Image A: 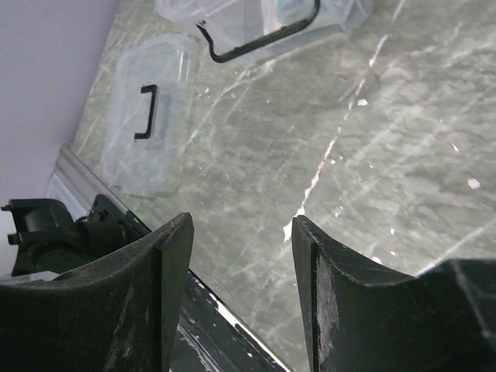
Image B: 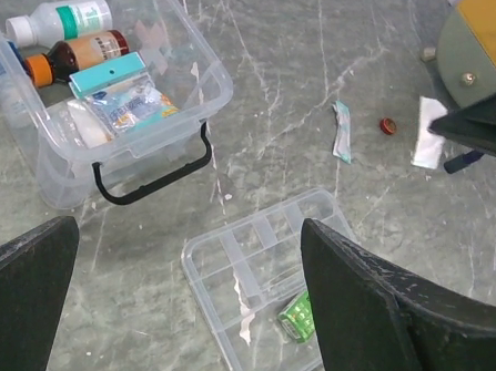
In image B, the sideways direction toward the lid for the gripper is left.
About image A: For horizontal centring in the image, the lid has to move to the right.
